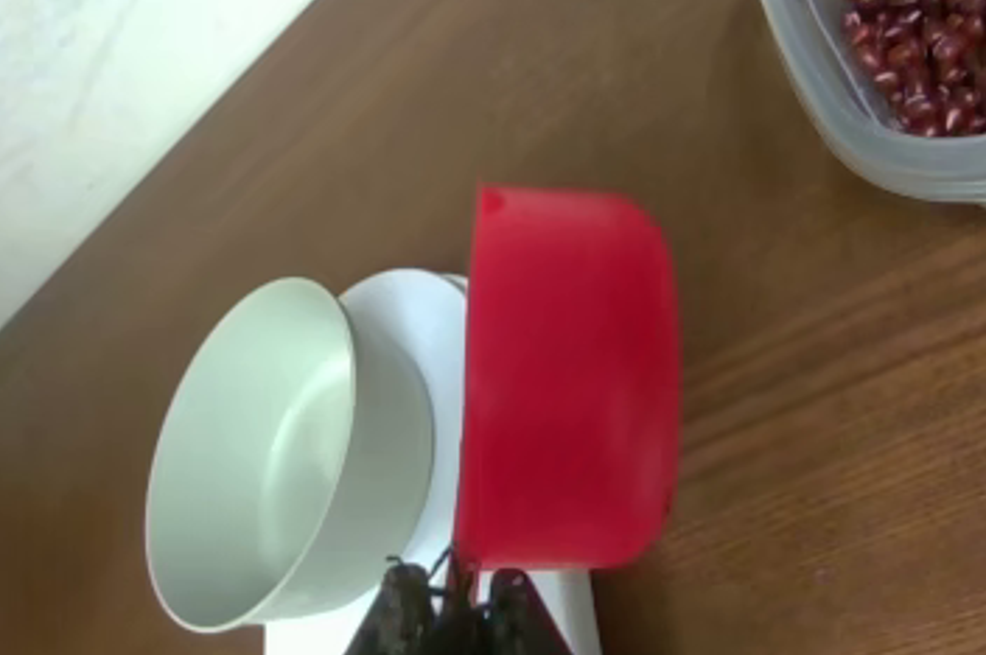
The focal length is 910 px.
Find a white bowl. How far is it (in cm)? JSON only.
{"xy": [292, 466], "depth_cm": 35.8}
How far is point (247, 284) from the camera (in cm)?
53.5
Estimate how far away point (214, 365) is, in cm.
35.0
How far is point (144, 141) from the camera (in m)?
0.700
